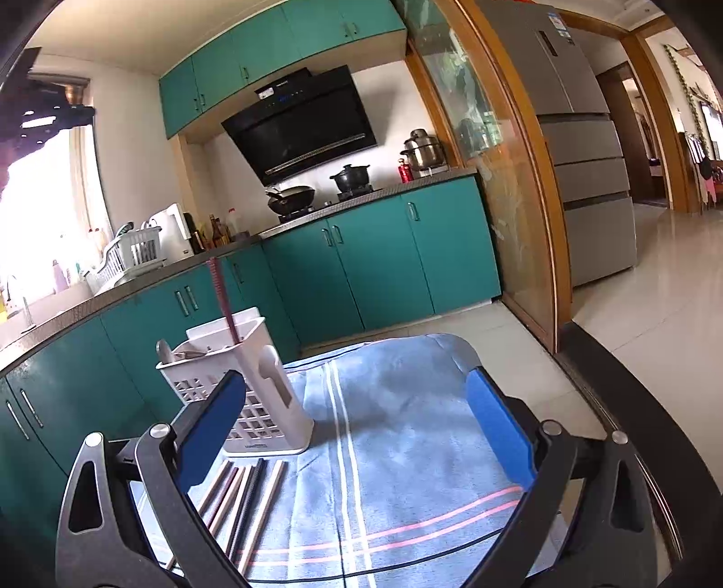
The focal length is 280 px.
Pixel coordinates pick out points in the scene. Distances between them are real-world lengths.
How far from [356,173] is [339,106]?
488mm

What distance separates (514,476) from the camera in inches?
2.42

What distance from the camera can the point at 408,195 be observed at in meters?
1.37

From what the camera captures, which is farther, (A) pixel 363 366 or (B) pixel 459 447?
(A) pixel 363 366

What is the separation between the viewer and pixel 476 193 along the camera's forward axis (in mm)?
1323

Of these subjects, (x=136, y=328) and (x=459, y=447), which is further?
(x=136, y=328)

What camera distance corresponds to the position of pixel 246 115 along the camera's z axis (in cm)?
142.1

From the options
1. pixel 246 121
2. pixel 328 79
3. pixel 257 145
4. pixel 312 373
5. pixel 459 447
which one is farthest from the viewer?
pixel 257 145

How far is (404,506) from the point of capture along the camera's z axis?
0.19 meters

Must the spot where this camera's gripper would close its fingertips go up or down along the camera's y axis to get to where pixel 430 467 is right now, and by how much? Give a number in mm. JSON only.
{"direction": "down", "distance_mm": 127}

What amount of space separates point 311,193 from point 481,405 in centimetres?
175.2

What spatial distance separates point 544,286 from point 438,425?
0.91 meters

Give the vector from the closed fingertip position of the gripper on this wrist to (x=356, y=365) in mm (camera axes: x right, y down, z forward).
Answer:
(-3, 74, 292)

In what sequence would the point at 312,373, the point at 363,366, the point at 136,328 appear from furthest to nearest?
1. the point at 136,328
2. the point at 312,373
3. the point at 363,366

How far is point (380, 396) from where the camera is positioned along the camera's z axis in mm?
343

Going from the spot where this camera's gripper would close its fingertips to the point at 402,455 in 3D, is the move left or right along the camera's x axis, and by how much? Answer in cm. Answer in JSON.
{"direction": "right", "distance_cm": 4.4}

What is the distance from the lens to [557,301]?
2.735 feet

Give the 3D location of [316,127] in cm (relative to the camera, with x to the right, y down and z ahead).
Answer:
(-27.5, -109.7, 159.8)

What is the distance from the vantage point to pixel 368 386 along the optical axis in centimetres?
36.9

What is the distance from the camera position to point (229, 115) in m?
1.59

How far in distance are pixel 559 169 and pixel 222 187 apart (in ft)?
7.63

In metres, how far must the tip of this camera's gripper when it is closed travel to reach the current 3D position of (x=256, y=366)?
0.17

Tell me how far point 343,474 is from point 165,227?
3.756 ft

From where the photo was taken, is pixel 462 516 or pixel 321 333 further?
pixel 321 333

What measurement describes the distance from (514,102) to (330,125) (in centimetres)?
126.9

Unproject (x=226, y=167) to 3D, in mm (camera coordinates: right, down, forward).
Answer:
(-1062, -1021, 1904)

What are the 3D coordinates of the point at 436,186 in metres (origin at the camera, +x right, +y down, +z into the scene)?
(0.412, -0.558, 1.339)
